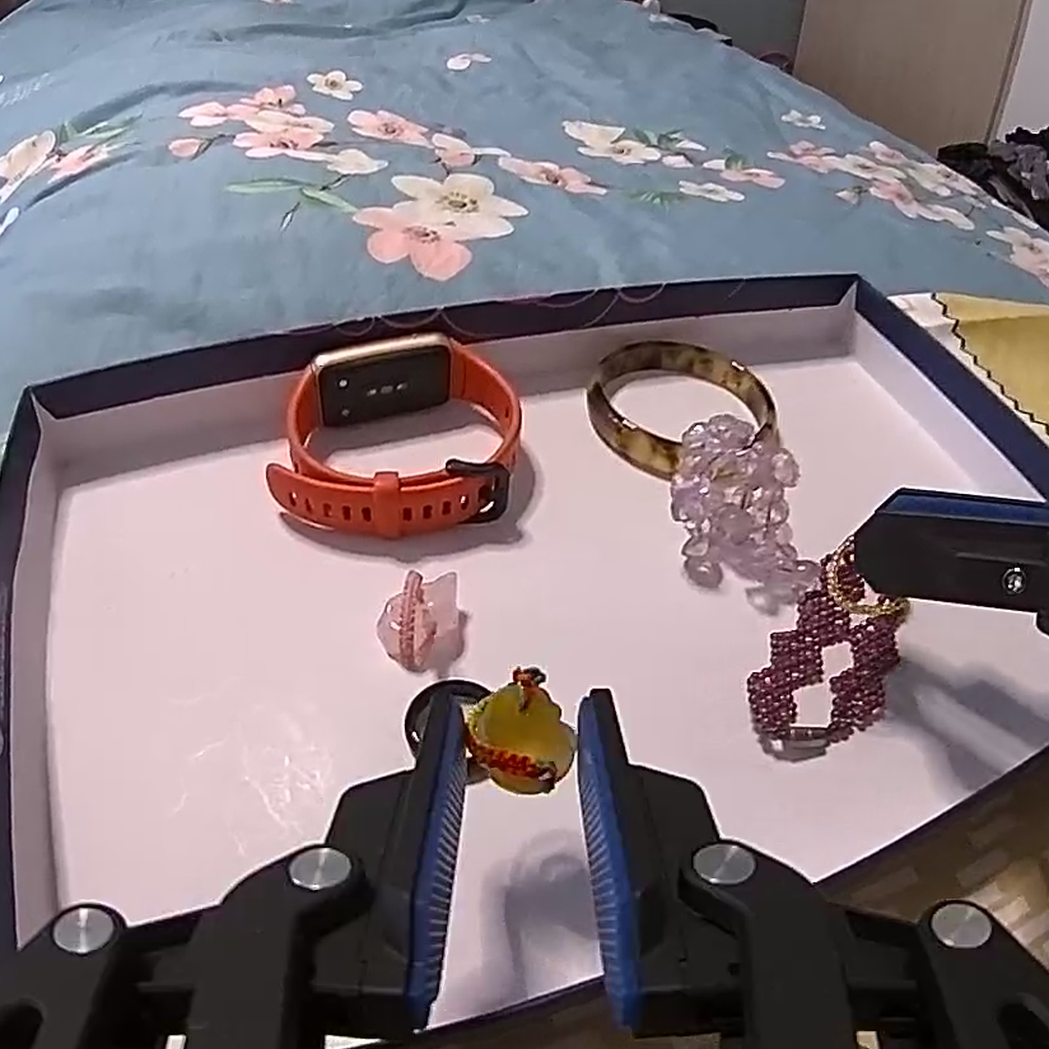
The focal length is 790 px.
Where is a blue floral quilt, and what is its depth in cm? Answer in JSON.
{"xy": [455, 102], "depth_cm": 77.5}
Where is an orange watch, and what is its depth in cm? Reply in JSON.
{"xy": [419, 372], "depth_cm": 22.9}
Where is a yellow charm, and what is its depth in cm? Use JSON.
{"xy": [518, 733], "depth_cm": 12.4}
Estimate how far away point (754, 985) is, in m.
0.061
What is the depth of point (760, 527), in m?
0.201
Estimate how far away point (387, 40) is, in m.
1.042
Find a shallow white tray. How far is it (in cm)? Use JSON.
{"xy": [192, 676], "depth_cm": 17.0}
